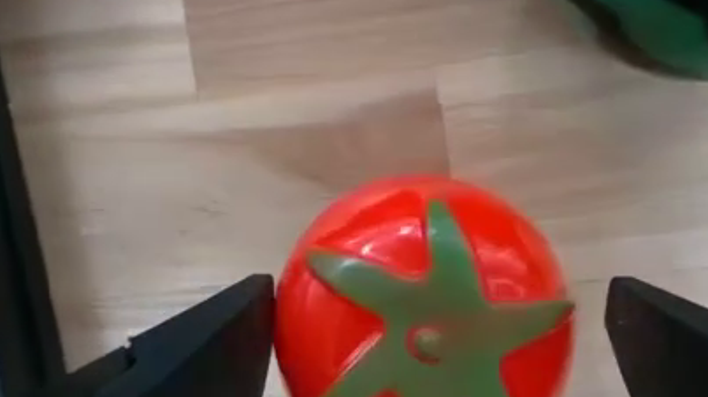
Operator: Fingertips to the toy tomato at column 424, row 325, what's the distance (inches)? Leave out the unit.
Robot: 0.6
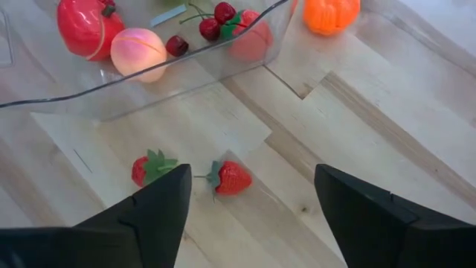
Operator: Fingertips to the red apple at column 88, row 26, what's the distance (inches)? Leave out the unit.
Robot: 8.9
